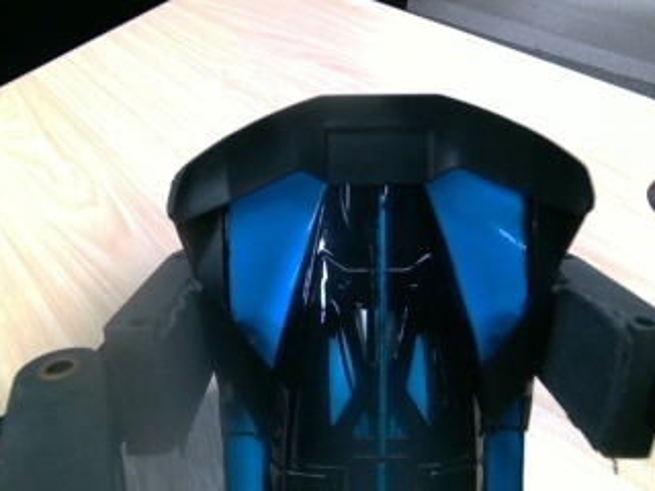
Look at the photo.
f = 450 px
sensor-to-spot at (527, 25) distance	170 centimeters.
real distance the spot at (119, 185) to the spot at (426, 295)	33 centimeters.
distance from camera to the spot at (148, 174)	35 centimeters.
